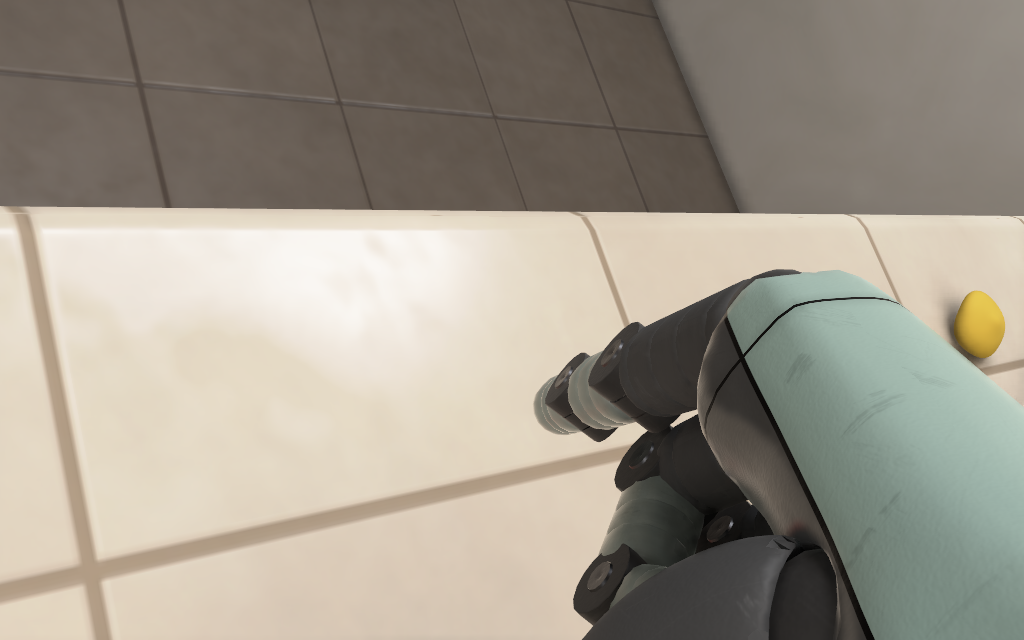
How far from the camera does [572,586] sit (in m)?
0.322

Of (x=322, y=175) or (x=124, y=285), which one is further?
(x=322, y=175)

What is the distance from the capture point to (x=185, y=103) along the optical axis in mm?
1283

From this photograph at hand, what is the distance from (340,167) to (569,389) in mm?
1245

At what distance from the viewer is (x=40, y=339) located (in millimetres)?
254

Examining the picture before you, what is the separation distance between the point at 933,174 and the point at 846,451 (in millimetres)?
1715

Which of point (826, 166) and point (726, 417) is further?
point (826, 166)

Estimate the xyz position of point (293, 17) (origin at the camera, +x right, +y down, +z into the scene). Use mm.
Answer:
(-335, -464, 1461)

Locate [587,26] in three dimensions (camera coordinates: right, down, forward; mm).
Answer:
(152, -590, 1915)

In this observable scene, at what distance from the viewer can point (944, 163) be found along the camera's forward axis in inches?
64.19

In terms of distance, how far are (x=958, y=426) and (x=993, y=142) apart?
167.5 cm

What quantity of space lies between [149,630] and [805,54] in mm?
1806

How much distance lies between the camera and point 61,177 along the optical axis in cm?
113.8

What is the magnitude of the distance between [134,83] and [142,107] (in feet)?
0.120

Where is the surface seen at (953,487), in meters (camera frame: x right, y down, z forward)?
(0.041, 0.015, 0.088)

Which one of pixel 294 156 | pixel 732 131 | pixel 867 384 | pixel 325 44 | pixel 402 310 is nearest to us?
pixel 867 384

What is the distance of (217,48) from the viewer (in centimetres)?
135.2

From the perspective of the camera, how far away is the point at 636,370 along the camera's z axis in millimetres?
171

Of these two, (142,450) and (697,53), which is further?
(697,53)

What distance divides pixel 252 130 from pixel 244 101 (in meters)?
0.047

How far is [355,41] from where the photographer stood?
1518 mm

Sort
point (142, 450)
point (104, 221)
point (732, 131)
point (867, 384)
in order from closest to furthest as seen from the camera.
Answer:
point (867, 384), point (142, 450), point (104, 221), point (732, 131)

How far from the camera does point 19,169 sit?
3.649 feet
